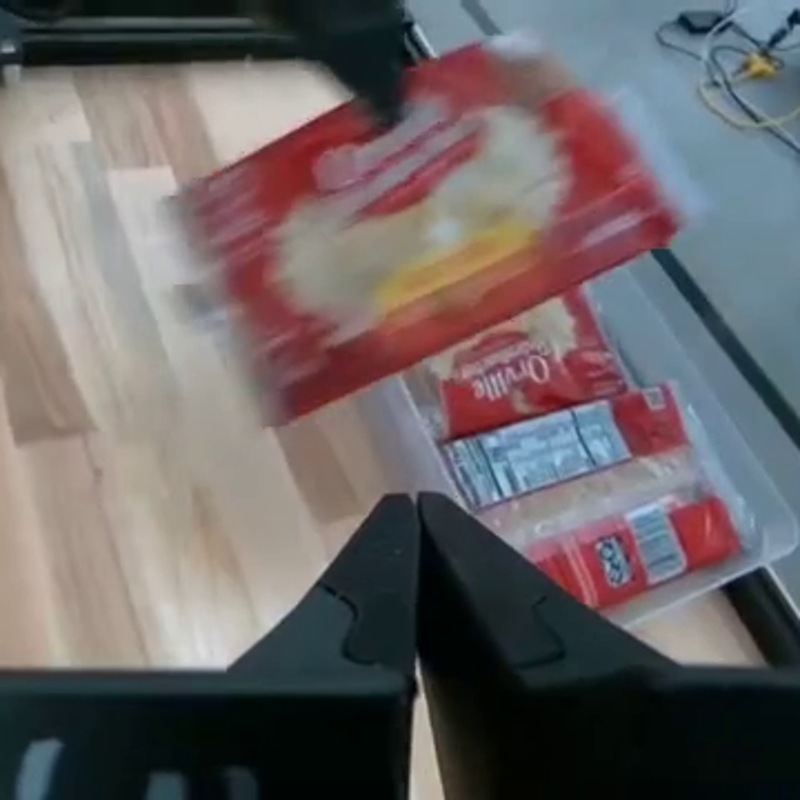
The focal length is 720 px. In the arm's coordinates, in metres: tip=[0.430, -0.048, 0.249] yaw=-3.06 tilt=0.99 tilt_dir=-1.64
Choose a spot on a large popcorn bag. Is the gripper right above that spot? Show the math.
Large popcorn bag: at (385, 236)
Spot straight below the gripper: (229, 769)
Gap right in the image: about 0.027 m
Gap up in the image: about 0.161 m
Image right, in the arm's axes = (cos(yaw), sin(yaw)) = (cos(-3.06), sin(-3.06)) = (-0.997, -0.082)
Image up, in the arm's axes = (-sin(yaw), cos(yaw)) = (0.082, -0.997)
Move = gap right * image right + gap up * image up = 0.027 * (-0.997, -0.082) + 0.161 * (0.082, -0.997) = (-0.014, -0.163) m
New position = tip + move = (0.430, -0.048) + (-0.014, -0.163) = (0.416, -0.211) m
Distance to move = sqrt((-0.014)^2 + (-0.163)^2) = 0.164 m
Lined up (within 0.02 m)? 0.164 >= 0.02, so no
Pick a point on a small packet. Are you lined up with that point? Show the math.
Small packet: at (534, 367)
Spot straight below the gripper: (229, 769)
Gap right in the image: about 0.150 m
Gap up in the image: about 0.206 m
Image right, in the arm's axes = (cos(yaw), sin(yaw)) = (cos(-3.06), sin(-3.06)) = (-0.997, -0.082)
Image up, in the arm's axes = (-sin(yaw), cos(yaw)) = (0.082, -0.997)
Move = gap right * image right + gap up * image up = 0.150 * (-0.997, -0.082) + 0.206 * (0.082, -0.997) = (-0.133, -0.218) m
New position = tip + move = (0.430, -0.048) + (-0.133, -0.218) = (0.297, -0.266) m
Distance to move = sqrt((-0.133)^2 + (-0.218)^2) = 0.255 m
Lined up (within 0.02 m)? 0.255 >= 0.02, so no
